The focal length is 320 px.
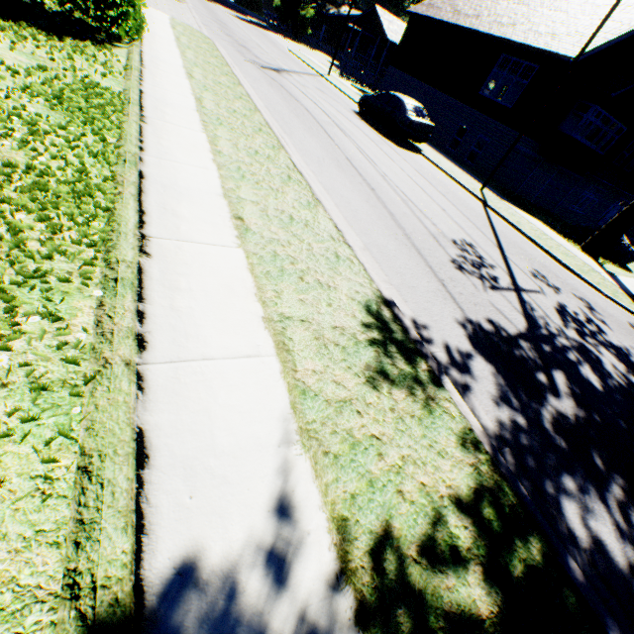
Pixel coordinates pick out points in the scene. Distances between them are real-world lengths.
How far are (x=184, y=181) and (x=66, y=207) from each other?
5.58ft

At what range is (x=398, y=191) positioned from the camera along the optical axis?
934 centimetres

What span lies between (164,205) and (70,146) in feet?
5.70

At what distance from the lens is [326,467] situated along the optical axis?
2.50 m

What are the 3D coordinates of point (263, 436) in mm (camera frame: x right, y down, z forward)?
(-424, 937, 2488)

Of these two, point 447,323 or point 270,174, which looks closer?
point 447,323

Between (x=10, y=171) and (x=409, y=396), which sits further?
(x=10, y=171)

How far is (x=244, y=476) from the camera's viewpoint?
7.32ft

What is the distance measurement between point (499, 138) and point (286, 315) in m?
21.7

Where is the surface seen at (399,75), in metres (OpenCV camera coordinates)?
(6.81, -19.86, 26.09)

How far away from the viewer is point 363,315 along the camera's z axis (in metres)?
4.11

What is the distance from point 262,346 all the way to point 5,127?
15.5ft

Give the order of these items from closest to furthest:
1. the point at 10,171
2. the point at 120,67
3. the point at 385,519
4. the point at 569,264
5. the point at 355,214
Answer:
1. the point at 385,519
2. the point at 10,171
3. the point at 355,214
4. the point at 120,67
5. the point at 569,264

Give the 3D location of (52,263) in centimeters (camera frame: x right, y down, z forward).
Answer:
(-252, -51, 302)

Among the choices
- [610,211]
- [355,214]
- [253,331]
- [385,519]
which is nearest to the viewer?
[385,519]

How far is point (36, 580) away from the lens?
162 centimetres

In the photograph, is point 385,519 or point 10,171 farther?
point 10,171

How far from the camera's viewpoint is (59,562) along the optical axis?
5.55 ft

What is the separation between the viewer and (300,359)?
10.5 feet

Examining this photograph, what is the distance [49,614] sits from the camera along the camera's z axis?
1.56 metres

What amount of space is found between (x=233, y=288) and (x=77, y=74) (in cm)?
657

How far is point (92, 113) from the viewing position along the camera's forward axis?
5.43 meters

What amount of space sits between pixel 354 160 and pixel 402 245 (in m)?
4.81
